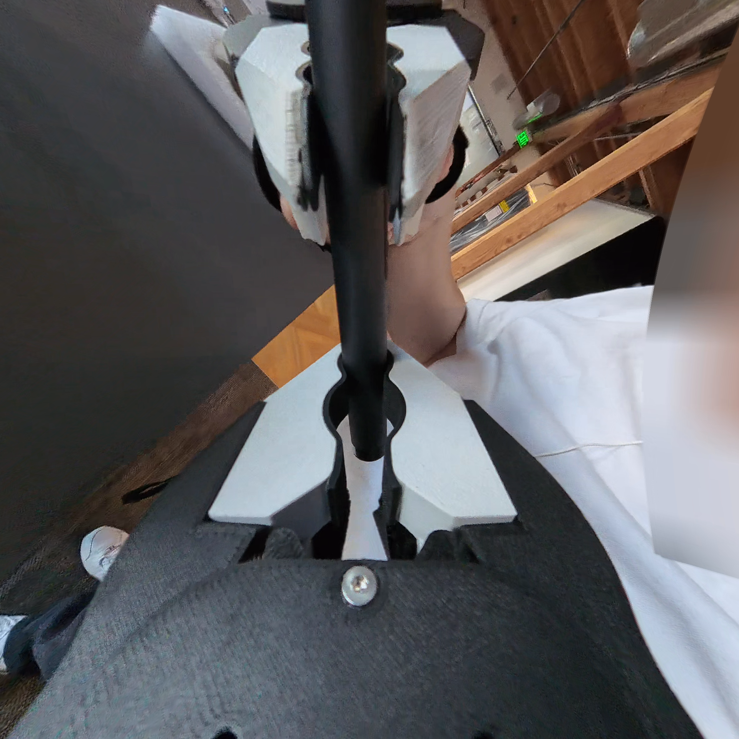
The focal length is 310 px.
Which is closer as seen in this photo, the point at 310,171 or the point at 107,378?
the point at 310,171

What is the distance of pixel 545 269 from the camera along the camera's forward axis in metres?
4.861

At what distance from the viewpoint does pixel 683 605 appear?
0.387 ft

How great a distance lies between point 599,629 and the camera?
0.159ft

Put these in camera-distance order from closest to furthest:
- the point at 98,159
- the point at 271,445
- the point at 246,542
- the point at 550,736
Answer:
the point at 550,736
the point at 246,542
the point at 271,445
the point at 98,159

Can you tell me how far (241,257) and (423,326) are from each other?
163mm

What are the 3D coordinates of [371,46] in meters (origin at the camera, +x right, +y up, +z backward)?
(0.000, 0.064, -0.061)

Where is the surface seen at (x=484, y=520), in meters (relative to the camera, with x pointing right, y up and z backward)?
(0.023, -0.031, -0.063)

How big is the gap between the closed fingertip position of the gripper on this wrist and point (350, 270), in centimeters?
6.6

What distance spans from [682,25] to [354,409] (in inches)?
143.73

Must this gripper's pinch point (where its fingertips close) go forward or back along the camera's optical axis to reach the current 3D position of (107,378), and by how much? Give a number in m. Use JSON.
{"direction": "back", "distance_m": 0.056}

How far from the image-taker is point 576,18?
4.061 m

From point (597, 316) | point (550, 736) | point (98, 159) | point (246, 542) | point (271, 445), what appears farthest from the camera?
point (597, 316)

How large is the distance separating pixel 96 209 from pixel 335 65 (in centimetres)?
10.9

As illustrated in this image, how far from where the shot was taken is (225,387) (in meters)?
1.408

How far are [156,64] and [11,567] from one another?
0.242 metres

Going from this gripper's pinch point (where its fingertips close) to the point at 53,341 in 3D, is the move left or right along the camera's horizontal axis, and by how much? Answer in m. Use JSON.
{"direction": "left", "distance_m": 0.091}

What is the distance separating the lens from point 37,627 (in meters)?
0.651

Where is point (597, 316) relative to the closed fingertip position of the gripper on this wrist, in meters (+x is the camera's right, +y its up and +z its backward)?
(0.183, 0.028, -0.096)

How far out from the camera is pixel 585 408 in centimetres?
20.3

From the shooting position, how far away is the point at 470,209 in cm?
437.9

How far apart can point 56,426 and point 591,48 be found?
668.0 cm

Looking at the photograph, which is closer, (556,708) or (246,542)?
(556,708)

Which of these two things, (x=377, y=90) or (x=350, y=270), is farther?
(x=350, y=270)

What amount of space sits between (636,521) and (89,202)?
279 millimetres

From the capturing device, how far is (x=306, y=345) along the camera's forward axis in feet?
6.545

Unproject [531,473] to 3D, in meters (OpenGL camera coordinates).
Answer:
(0.038, -0.024, -0.073)
